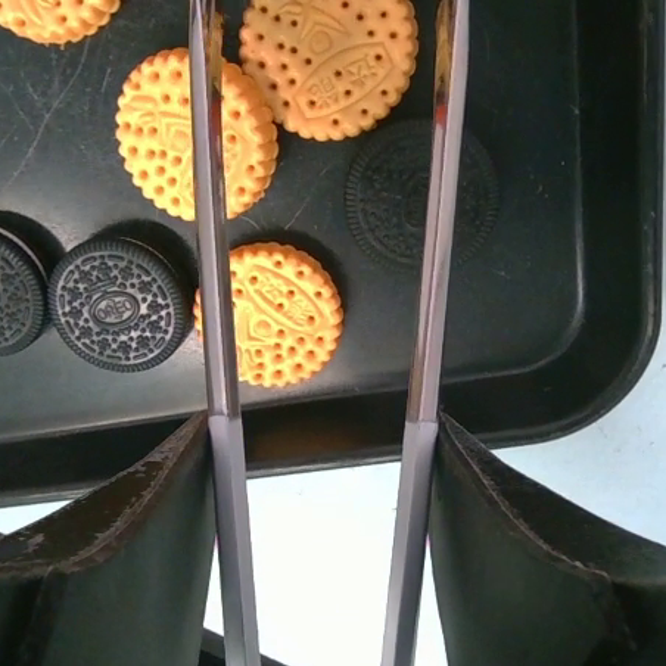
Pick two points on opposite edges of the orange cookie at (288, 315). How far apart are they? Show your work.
Real size ≈ 4.7 cm
Edges: (283, 244), (294, 385)
Apparent size = √((294 - 283)² + (385 - 244)²) = 141 px
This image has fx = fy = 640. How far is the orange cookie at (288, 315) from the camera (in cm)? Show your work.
Distance from the camera = focal length · real size / apparent size = 640 · 4.7 / 141 = 21.3 cm
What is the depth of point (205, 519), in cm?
11.3
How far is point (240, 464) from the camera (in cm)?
13.5
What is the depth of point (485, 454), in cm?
11.3
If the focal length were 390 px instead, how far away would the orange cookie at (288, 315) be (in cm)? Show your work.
Distance from the camera = focal length · real size / apparent size = 390 · 4.7 / 141 = 13.0 cm
